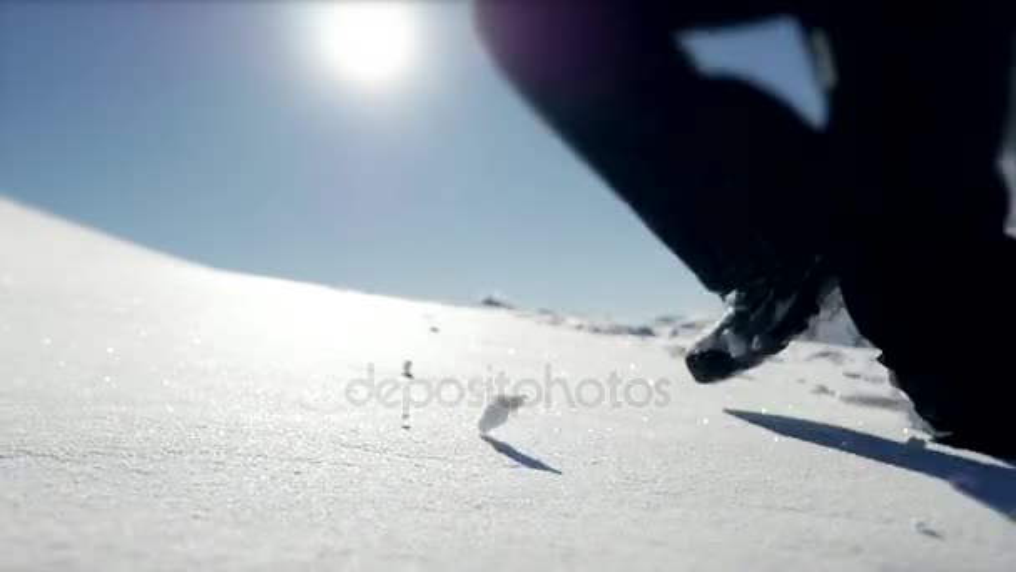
**Find the difference in distance from the camera, the black boot at pixel 761,320 versus pixel 916,216.**
~0.9 ft

**Determine whether pixel 1005,87 is positioned at a distance of less than 11 ft from the camera. Return a boolean.**
True

**Taking depth into account, what's the distance between pixel 916,216 and the black boot at pixel 761,320?**
~1.1 ft

**Check: pixel 802,181 nearer than 6 ft to camera? Return a boolean.**
True

**How much distance separates the camera from pixel 963,5?**
~4.5 ft

